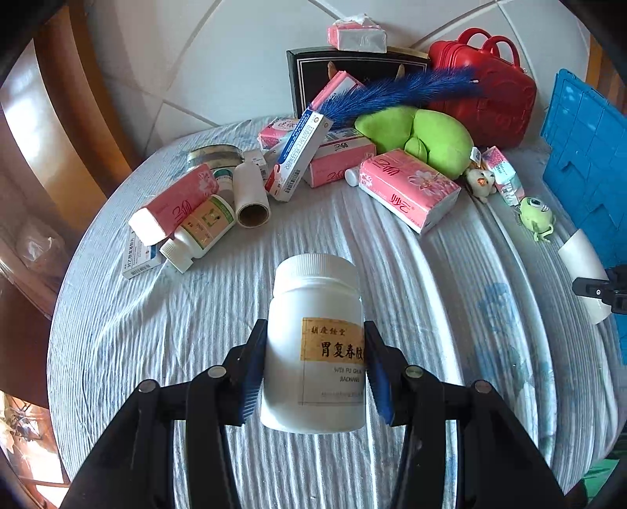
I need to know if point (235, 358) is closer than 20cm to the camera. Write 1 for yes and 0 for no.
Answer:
1
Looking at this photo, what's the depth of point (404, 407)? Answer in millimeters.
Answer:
65mm.
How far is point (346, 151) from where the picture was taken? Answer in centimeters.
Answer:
32.2cm.
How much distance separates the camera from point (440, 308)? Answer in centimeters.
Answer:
22.8cm.
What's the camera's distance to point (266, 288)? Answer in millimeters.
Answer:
265mm.
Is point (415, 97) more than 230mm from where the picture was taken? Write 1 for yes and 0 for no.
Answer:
1
